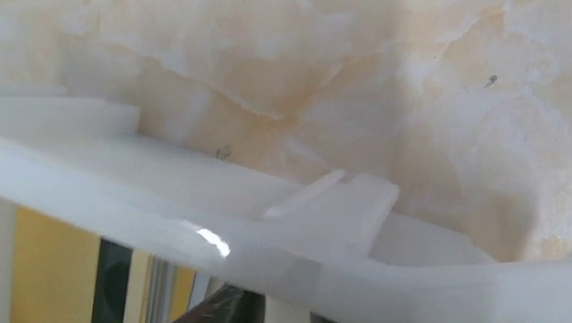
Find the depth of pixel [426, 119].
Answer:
13.7 centimetres
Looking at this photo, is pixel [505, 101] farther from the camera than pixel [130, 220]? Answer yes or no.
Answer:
yes
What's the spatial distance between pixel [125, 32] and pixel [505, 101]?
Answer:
12.7 centimetres
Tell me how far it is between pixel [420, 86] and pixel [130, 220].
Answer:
9.1 centimetres
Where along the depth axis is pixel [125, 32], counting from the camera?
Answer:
16.7 centimetres
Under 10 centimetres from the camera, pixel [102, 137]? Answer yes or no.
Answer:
no
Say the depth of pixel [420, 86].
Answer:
13.6 centimetres
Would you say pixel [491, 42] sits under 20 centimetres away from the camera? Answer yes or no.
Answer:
yes
